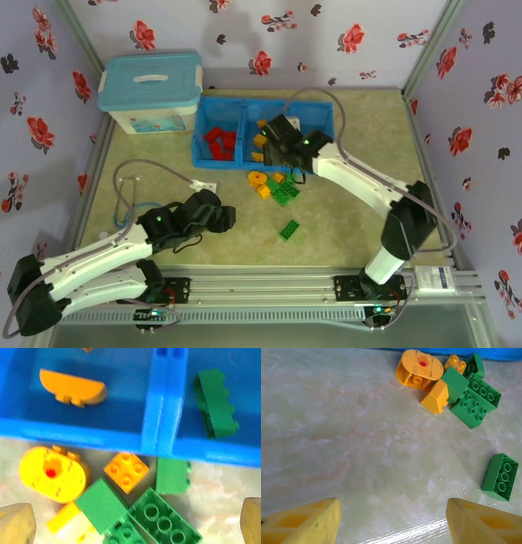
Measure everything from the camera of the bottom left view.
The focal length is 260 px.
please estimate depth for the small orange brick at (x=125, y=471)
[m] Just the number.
0.244

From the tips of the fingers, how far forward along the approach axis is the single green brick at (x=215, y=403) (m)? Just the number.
0.149

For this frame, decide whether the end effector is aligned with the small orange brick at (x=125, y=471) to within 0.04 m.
no

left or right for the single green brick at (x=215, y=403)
right

